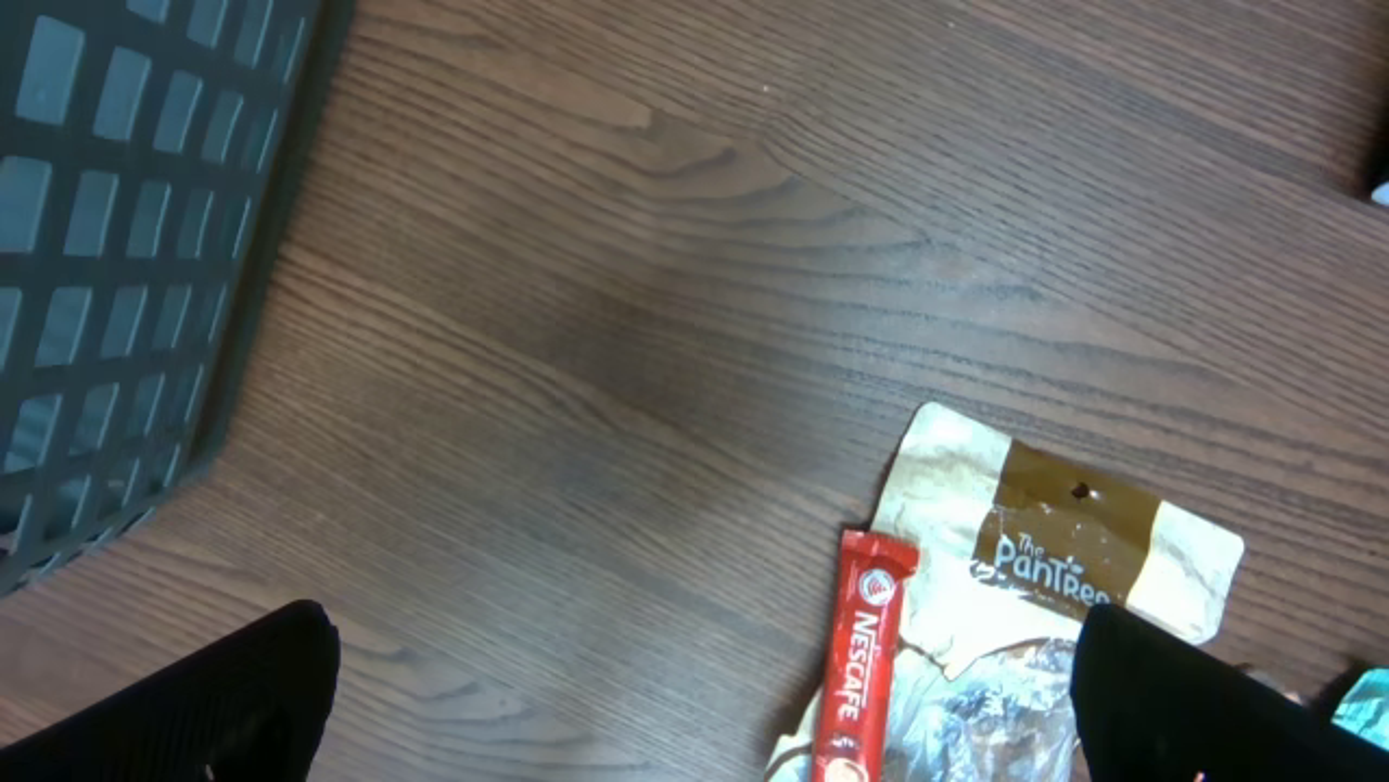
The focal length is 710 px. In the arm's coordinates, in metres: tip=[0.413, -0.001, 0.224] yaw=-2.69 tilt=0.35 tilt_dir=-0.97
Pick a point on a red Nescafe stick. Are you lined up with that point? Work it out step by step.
Red Nescafe stick: at (880, 557)
Spot straight below the gripper: (722, 412)
Offset right in the picture ≈ 0.070 m
Offset up in the picture ≈ -0.060 m
Picture right, in the arm's axes = (cos(yaw), sin(yaw)) = (cos(-2.69), sin(-2.69)) = (-0.900, -0.436)
Picture up, in the arm's axes = (-sin(yaw), cos(yaw)) = (0.436, -0.900)
Move = offset right · picture right + offset up · picture up = 0.070 · (-0.900, -0.436) + (-0.060) · (0.436, -0.900) = (-0.089, 0.023) m
New position = tip + move = (0.413, -0.001) + (-0.089, 0.023) = (0.324, 0.022) m
Distance to move = √((-0.089)² + 0.023²) = 0.092 m
Lined up (within 0.02 m)? 0.092 ≥ 0.02, so no
